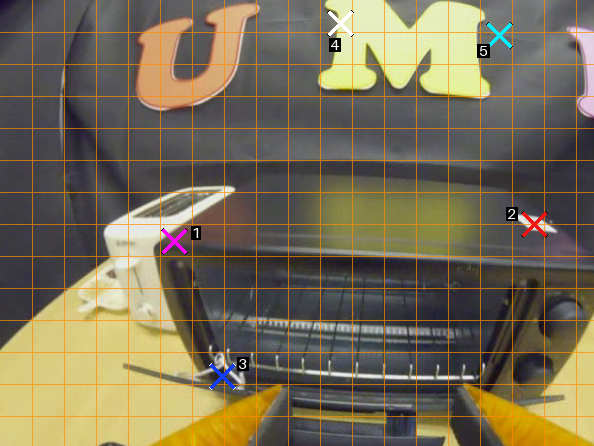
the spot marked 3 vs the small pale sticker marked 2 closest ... the small pale sticker marked 2
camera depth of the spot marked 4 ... 56.7 cm
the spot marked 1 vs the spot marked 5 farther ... the spot marked 5
